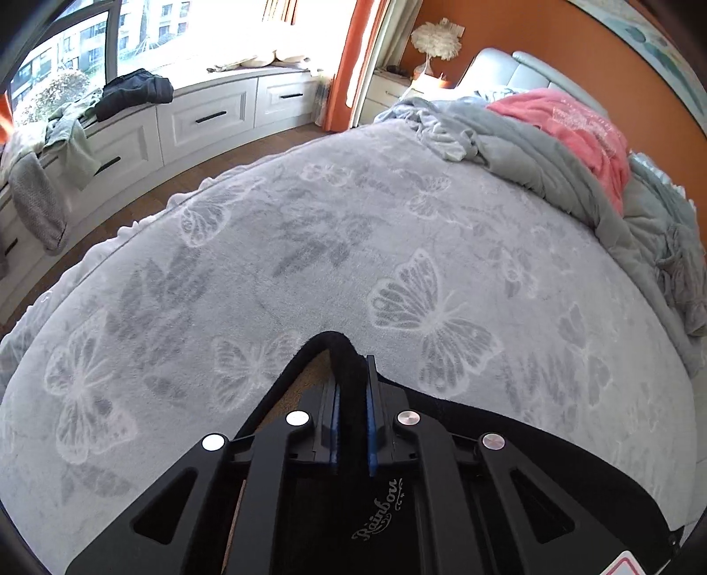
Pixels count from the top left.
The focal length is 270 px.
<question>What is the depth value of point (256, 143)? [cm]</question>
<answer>111.2 cm</answer>
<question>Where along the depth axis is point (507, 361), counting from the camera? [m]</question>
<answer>0.225 m</answer>
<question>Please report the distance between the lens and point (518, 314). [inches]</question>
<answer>10.4 in</answer>
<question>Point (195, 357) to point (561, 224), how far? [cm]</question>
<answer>69.8 cm</answer>
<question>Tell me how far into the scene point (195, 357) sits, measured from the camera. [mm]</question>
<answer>160 mm</answer>
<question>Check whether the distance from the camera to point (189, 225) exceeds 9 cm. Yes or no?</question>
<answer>Yes</answer>
